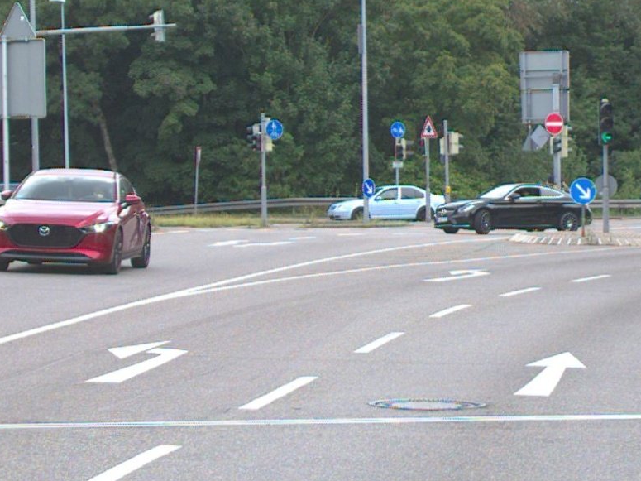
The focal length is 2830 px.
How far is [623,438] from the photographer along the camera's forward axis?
55.0 ft

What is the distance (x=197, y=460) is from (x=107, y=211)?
81.3 ft

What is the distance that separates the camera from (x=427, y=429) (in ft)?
55.7

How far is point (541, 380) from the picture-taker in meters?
21.0

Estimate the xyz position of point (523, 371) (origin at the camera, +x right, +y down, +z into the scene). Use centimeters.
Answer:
(157, 100, 2200)

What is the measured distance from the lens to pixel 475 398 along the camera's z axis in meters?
19.3

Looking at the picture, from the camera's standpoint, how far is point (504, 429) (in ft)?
56.1

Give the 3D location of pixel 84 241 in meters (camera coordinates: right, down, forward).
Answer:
(-3.25, 0.01, 39.15)

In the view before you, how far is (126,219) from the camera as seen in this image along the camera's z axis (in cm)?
3942

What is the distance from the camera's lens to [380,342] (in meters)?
25.3

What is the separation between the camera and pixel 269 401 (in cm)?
1862

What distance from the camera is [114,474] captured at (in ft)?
46.1

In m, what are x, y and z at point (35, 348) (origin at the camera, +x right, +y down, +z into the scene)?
(-2.35, 0.88, 23.39)
